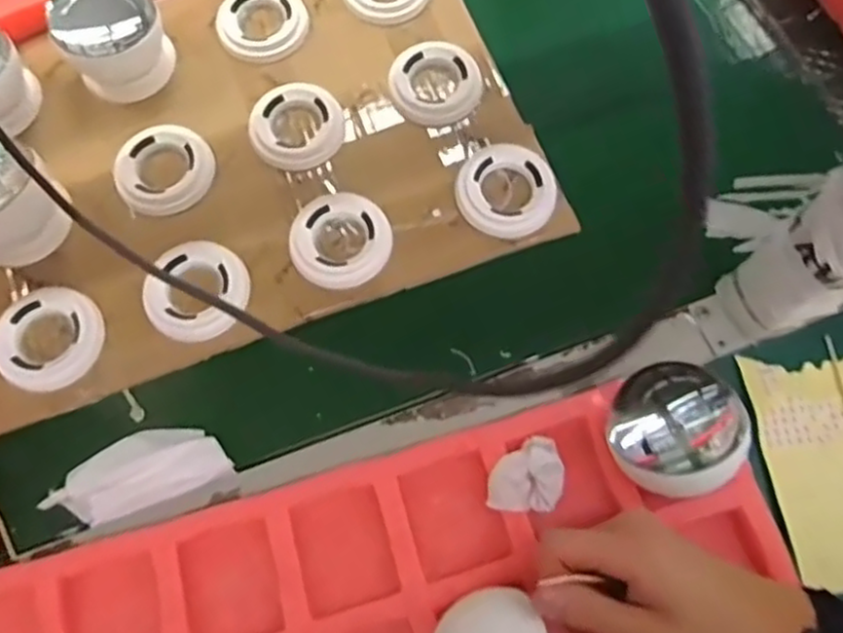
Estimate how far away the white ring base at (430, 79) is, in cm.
55.1
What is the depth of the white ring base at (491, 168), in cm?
51.8
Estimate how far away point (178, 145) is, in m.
0.523
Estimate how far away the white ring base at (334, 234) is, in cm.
50.7
